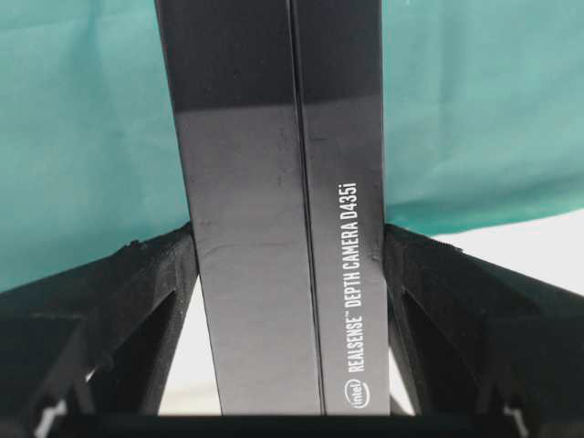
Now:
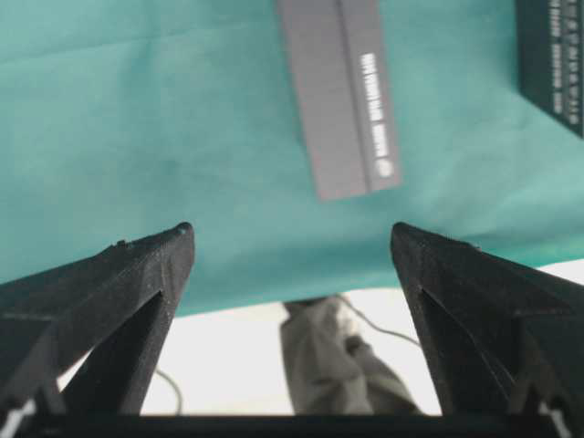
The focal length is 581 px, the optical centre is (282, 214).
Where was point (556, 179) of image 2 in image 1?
[479, 150]
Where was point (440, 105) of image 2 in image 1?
hidden
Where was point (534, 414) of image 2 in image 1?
on the gripper
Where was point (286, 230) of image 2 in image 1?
hidden
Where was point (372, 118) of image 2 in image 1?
hidden
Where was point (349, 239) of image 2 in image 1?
hidden
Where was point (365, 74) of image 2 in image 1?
hidden
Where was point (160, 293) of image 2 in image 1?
on the gripper
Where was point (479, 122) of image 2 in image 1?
[404, 97]
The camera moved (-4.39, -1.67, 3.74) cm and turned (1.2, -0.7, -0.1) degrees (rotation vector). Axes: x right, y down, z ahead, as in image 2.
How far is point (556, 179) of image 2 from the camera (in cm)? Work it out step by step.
In image 1: (479, 150)
Lens distortion: small
Without the rotation = (479, 150) rotated by (-1.2, 0.7, 0.1) degrees = (487, 162)
Disparity in x = 487 − 556 = -69 px
Pixels from centre = 487 − 282 = 205 px
Depth = (focal length × move right − pixels from centre × move ahead) ÷ disparity = (581 × (-4.39) − 205 × 3.74) ÷ (-69) = (-2550.59 − 766.7) ÷ (-69) = -3317.29 ÷ (-69) = 48.1 cm
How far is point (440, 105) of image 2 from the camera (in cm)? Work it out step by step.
In image 1: hidden, so can't triangulate
Depth ≈ 43.1 cm
